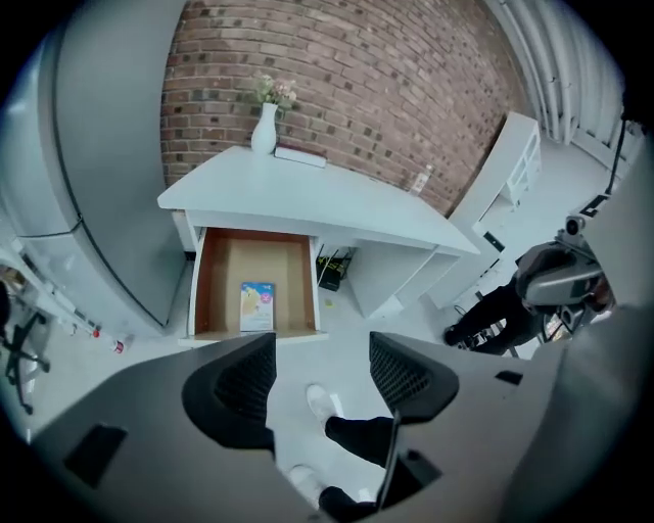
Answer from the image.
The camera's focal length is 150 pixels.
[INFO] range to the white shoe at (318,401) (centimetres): 66.5
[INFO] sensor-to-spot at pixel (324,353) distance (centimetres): 86.8
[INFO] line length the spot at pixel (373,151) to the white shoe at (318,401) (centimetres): 149.2
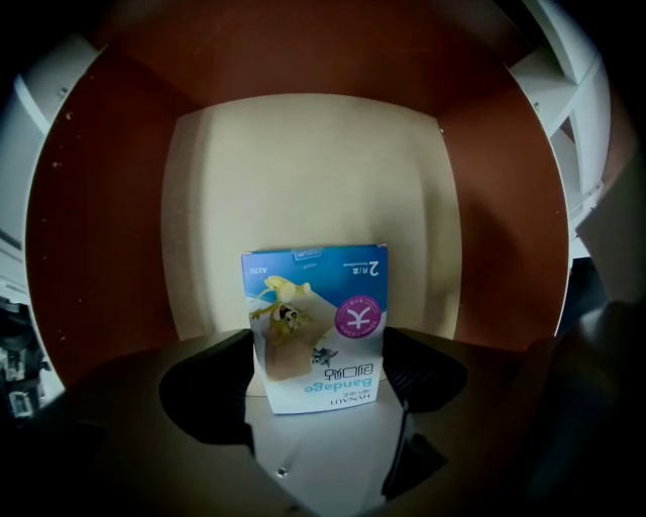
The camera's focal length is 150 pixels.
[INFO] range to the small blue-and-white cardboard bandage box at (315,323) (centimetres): 8.2
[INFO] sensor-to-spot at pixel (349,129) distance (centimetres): 11.8
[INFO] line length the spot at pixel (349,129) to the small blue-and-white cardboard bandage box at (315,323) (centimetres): 16.4
